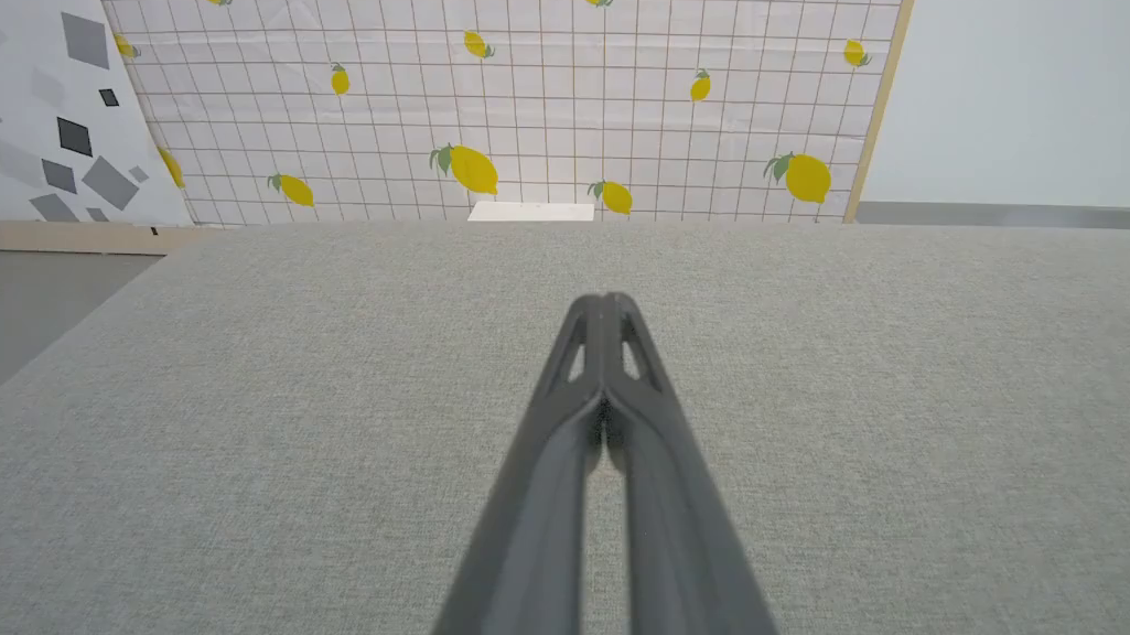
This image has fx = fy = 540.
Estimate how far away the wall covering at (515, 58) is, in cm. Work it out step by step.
Real size ≈ 122.3 cm
Endpoints: (125, 60), (885, 57)
Size in the image = √((885 − 125)² + (60 − 57)²) = 760 px
Distance = focal length × real size / size in the image = 540 × 122.3 / 760 = 86.9 cm
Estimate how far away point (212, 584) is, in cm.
20.1
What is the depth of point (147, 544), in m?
0.21
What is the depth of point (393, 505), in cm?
22.7
